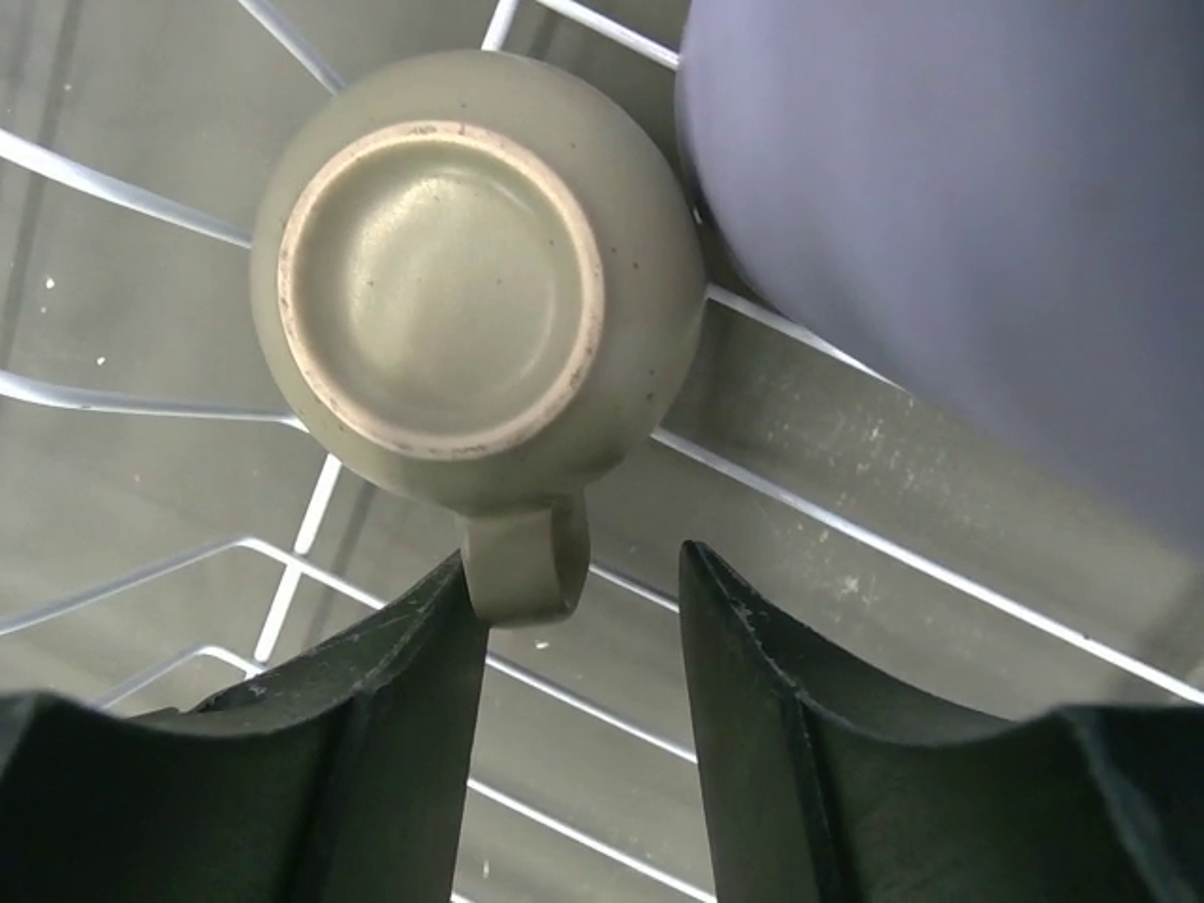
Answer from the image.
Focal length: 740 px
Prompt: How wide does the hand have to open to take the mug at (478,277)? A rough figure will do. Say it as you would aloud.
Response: Six centimetres

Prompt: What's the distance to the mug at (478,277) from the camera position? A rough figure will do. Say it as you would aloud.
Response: Nine centimetres

